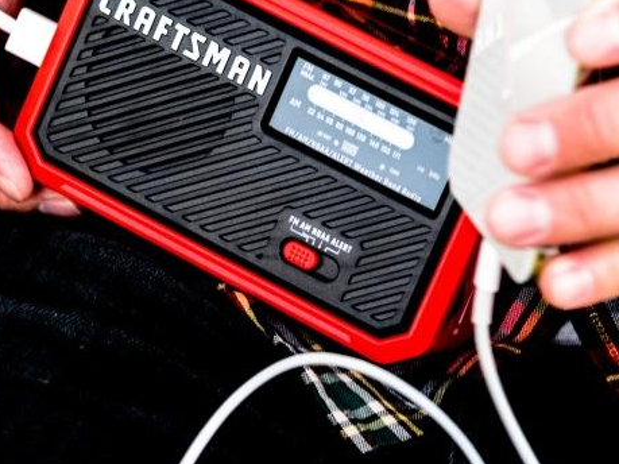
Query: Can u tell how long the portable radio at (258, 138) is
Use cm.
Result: About 15.7 cm
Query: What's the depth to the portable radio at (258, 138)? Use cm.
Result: About 57.4 cm
